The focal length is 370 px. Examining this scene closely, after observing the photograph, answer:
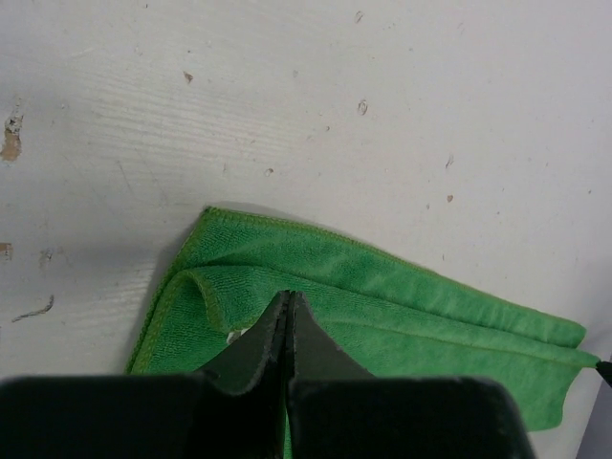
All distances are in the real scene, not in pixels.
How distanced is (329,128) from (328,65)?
32mm

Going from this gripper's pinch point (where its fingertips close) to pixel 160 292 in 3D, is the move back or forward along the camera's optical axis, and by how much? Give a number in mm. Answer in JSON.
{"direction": "forward", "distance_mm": 26}

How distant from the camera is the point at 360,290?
0.802ft

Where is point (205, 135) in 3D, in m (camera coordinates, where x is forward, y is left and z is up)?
(0.168, 0.048, 0.044)

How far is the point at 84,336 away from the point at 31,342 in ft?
0.062

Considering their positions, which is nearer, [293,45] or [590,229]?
[293,45]

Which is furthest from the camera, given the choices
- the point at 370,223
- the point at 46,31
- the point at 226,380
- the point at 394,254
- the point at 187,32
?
the point at 394,254

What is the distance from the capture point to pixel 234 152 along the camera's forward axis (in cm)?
17.8

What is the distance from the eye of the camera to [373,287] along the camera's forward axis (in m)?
0.250

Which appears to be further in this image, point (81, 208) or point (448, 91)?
point (448, 91)

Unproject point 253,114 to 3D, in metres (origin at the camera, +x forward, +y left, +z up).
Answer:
(0.178, 0.028, 0.057)

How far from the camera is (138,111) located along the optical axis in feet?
0.496

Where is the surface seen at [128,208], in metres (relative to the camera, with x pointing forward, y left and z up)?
(0.159, 0.079, 0.010)

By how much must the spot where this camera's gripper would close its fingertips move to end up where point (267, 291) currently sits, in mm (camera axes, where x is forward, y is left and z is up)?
(49, 16, -6)

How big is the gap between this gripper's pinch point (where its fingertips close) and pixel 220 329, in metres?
0.052

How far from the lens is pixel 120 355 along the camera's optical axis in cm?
17.2

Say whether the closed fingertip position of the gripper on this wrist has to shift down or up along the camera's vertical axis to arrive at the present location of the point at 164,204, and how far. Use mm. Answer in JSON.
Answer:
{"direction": "up", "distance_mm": 37}

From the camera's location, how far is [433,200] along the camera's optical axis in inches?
10.51

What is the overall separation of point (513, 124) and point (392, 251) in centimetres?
15.3

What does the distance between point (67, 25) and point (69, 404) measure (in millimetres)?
150

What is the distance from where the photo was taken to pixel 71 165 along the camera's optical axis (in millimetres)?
143

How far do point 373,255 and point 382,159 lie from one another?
2.43 inches

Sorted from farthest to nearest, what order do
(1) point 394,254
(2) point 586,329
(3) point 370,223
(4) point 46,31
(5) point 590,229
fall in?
1. (2) point 586,329
2. (5) point 590,229
3. (1) point 394,254
4. (3) point 370,223
5. (4) point 46,31

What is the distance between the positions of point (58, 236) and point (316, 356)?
0.123 meters

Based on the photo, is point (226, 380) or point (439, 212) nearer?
point (226, 380)

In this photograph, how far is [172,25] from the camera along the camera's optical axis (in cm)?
15.0

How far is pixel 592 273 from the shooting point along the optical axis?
0.478m
